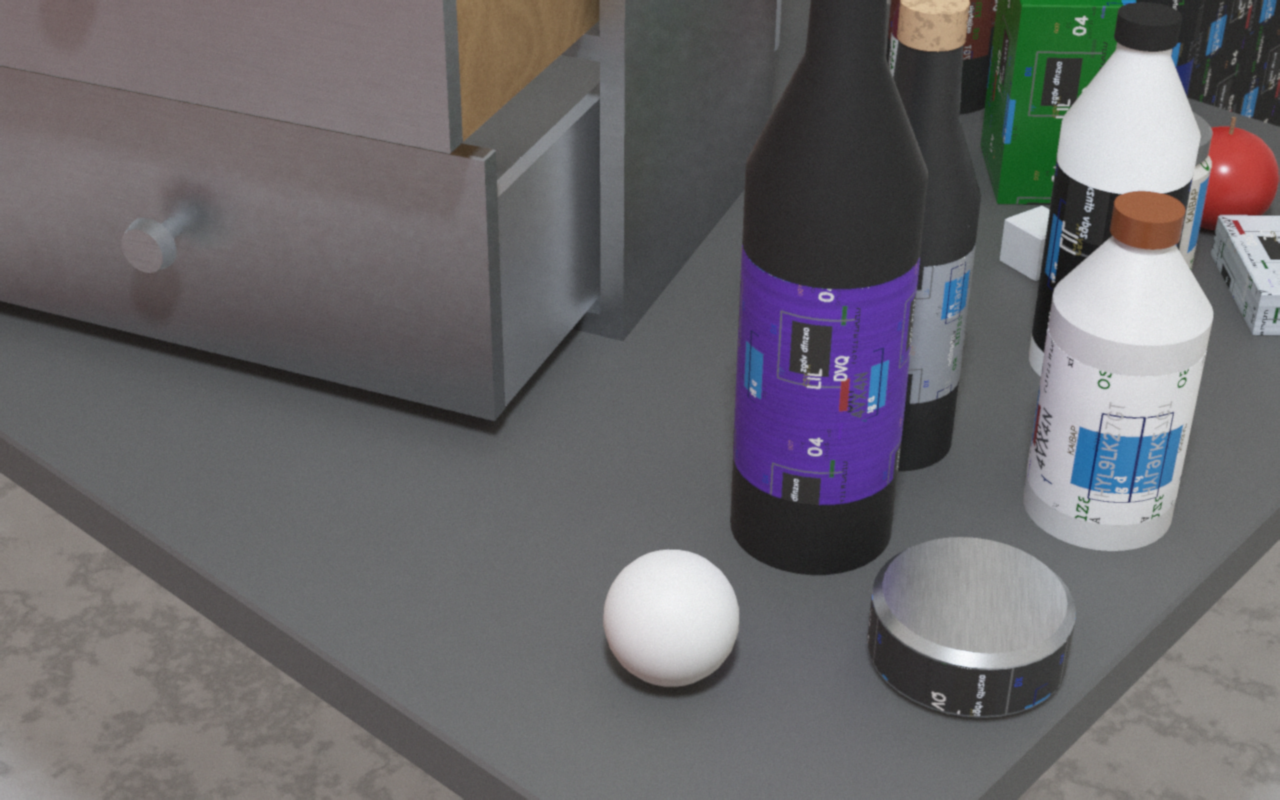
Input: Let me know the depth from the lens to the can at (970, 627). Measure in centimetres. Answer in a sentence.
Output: The can at (970, 627) sits about 77.9 cm away.
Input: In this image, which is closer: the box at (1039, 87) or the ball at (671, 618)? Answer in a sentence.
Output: The ball is closer to the camera.
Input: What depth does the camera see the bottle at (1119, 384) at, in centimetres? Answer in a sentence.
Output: It's roughly 83.1 cm from the lens.
